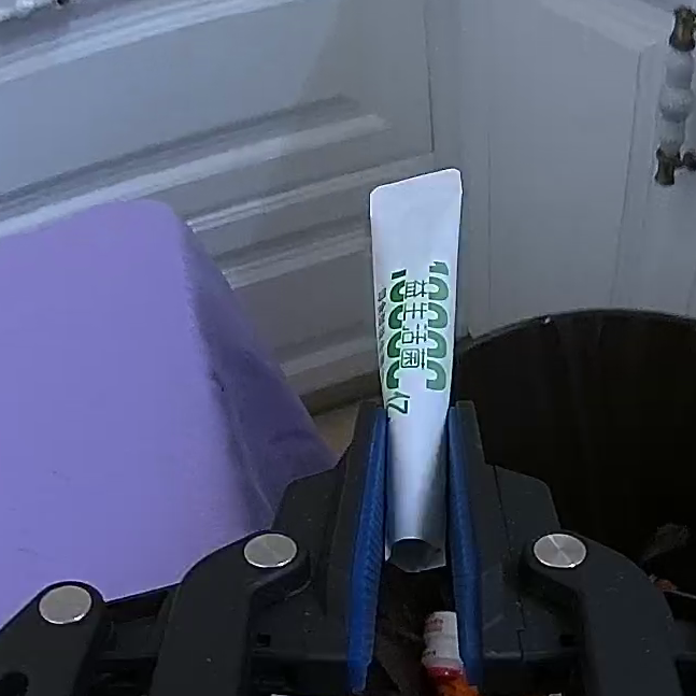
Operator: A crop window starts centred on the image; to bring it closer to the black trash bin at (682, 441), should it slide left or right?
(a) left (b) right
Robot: (b) right
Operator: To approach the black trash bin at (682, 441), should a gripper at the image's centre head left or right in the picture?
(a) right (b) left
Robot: (a) right
